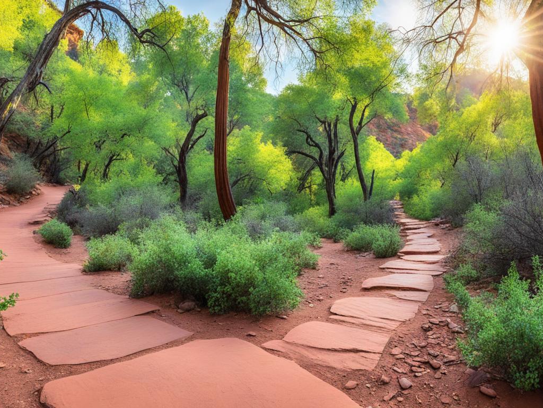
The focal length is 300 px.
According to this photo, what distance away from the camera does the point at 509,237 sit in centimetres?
403

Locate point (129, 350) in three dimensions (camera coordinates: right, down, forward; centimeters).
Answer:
(-108, 110, 217)

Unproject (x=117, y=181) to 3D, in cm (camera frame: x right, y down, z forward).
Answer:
(-666, -96, 1234)

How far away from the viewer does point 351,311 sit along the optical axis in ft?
11.1

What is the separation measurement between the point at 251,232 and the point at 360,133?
14105 millimetres

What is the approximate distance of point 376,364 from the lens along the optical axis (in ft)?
7.61

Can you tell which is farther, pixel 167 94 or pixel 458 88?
pixel 167 94

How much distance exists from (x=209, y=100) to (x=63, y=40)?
450 inches

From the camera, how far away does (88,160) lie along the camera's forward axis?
1475cm

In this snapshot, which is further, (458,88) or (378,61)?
(378,61)

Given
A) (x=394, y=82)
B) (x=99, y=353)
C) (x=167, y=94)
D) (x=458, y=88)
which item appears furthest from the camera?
(x=167, y=94)

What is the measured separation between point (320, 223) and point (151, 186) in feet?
22.4

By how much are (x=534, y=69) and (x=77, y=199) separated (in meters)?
14.3

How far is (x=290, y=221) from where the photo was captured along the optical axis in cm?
878

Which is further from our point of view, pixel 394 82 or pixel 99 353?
pixel 394 82

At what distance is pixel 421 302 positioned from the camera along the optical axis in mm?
3694

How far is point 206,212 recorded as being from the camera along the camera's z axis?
36.7ft

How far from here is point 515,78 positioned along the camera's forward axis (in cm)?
687

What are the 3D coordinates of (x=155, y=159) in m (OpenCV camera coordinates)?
(-6.26, -2.40, 15.45)

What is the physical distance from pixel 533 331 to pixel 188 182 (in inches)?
519

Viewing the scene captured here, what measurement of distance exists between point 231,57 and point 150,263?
7434 mm

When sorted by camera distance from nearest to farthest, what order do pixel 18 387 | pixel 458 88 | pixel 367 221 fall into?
pixel 18 387 → pixel 458 88 → pixel 367 221

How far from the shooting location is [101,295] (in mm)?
3453
